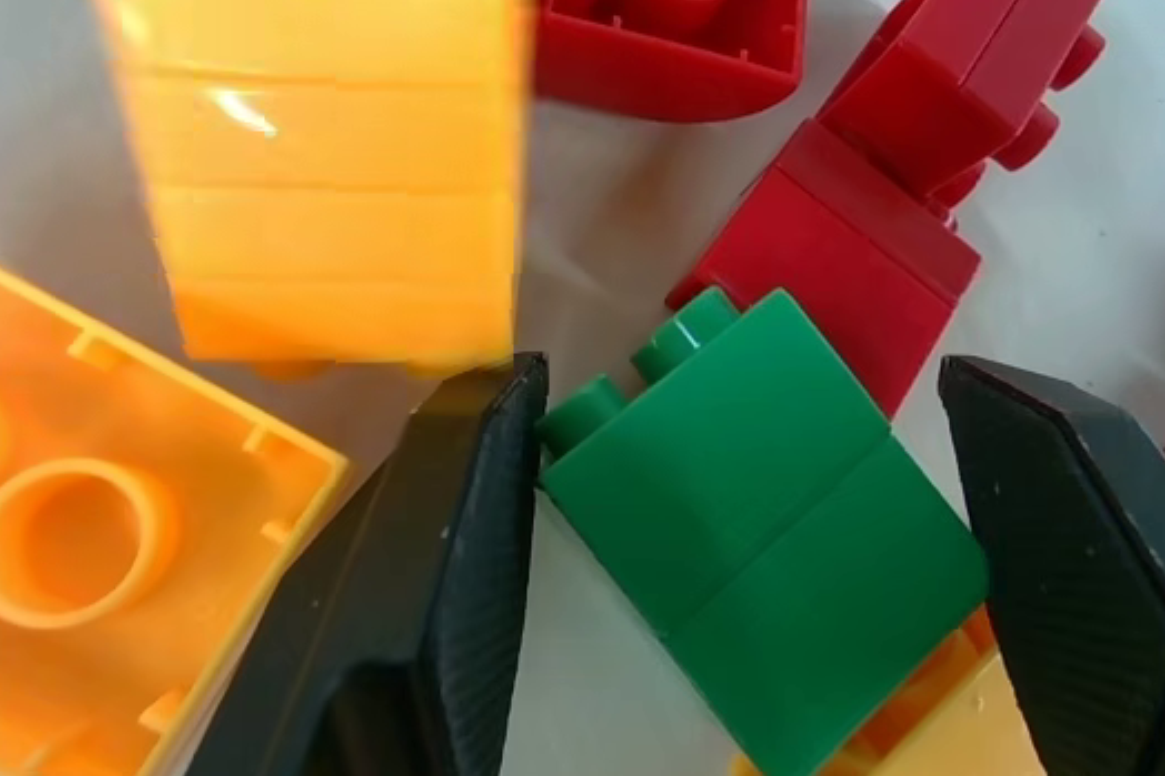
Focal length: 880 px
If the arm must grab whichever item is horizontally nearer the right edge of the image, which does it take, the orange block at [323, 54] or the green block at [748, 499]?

the green block

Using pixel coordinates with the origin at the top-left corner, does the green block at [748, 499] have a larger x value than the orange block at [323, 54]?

yes

